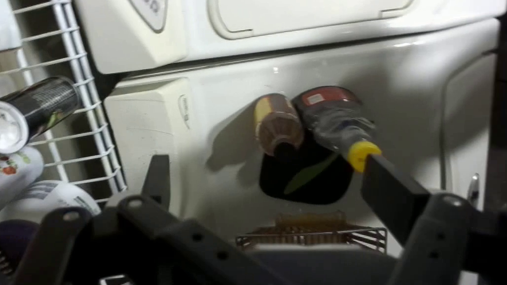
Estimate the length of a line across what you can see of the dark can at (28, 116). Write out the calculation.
Real size ≈ 3.9 cm
Edges: (18, 91), (36, 136)
Size in the image = sqrt((36 - 18)^2 + (136 - 91)^2) = 48 px
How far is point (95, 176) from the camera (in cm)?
38.7
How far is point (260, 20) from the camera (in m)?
0.595
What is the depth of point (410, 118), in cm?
63.1
